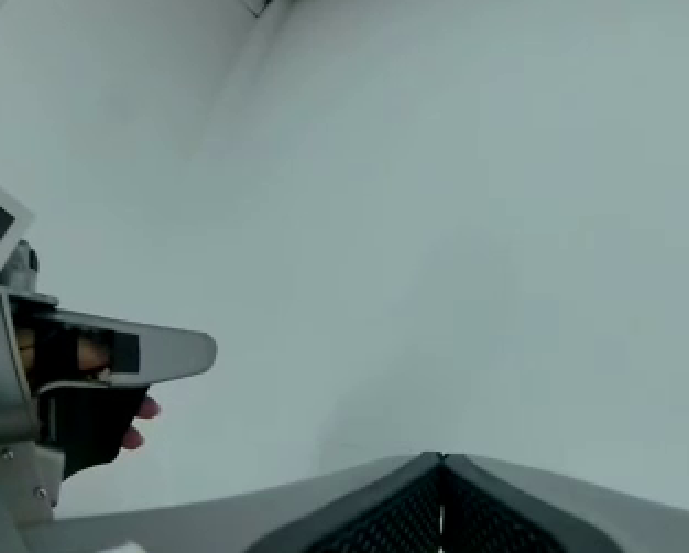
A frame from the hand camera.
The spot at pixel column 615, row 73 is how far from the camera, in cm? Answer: 45.8 cm
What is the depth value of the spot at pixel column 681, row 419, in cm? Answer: 27.6 cm
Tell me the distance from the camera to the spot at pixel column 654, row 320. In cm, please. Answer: 33.5 cm
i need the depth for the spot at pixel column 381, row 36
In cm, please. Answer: 92.3 cm
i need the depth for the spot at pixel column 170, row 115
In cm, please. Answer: 121.1 cm
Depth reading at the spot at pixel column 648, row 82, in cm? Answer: 41.1 cm
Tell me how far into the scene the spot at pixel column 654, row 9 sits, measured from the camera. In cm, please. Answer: 42.2 cm
